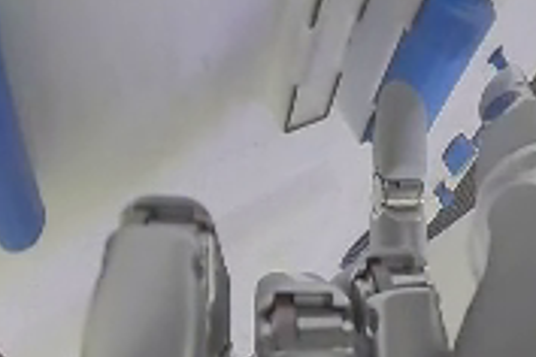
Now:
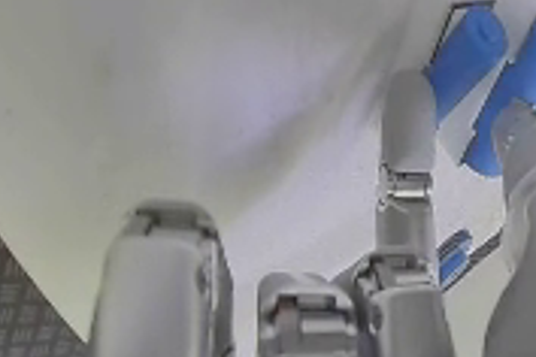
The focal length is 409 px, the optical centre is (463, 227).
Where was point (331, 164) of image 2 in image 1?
[221, 135]
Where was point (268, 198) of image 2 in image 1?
[152, 169]
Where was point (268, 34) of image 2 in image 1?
out of view
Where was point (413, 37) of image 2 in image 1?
out of view
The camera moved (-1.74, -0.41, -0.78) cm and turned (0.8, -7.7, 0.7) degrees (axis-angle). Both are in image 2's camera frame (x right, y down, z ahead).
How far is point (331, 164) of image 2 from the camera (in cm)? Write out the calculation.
Match in image 1: (221, 135)
Lens distortion: too large to triangulate
Estimated depth ≈ 13.8 cm
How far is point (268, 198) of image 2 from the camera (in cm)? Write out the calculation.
Match in image 1: (152, 169)
Lens distortion: too large to triangulate
Estimated depth ≈ 12.4 cm
